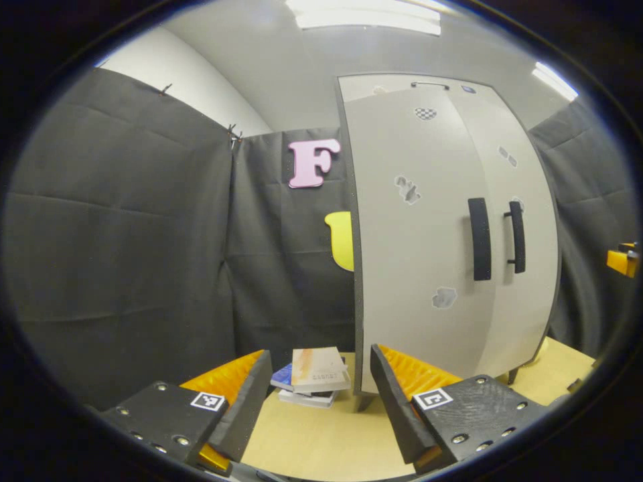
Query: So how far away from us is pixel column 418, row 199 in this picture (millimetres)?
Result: Looks like 404mm.
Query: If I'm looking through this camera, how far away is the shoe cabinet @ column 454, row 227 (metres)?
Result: Its depth is about 0.364m.
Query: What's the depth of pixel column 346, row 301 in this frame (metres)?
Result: Estimated at 1.095m.
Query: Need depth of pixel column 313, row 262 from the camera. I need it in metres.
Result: Depth: 1.146m.
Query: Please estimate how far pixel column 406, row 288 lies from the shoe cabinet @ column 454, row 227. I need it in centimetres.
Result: That's roughly 17.0cm.
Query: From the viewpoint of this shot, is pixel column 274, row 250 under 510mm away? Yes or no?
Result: No
